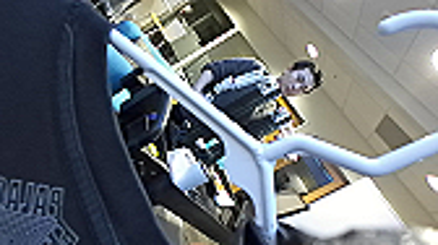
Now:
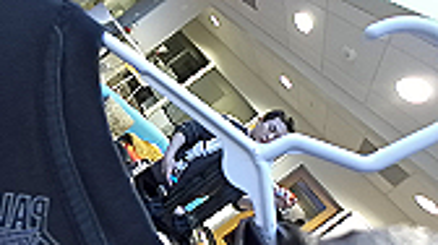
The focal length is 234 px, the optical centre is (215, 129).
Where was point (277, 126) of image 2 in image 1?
[306, 77]
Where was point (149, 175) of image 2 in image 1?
[177, 111]
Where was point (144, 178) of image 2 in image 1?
[173, 112]
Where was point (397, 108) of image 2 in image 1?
[428, 80]
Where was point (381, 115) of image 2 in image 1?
[409, 89]
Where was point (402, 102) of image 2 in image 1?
[435, 74]
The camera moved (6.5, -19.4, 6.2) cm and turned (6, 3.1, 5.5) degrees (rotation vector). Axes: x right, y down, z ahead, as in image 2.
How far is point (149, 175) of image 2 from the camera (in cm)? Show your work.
In image 1: (177, 111)
Lens distortion: small
Corrected for the turn = (177, 111) rotated by (-6, -3.1, -5.5) degrees = (164, 140)
Shift in y = 140 − 175 = -35 px
Pixels from centre = 140 − 129 = 11 px
Depth = (focal length × move down − pixels from centre × move ahead) / shift = (234 × (-19.4) − 11 × 6.2) / (-35) = (-4539.6 − 68.2) / (-35) = -4607.8 / (-35) = 131.7 cm
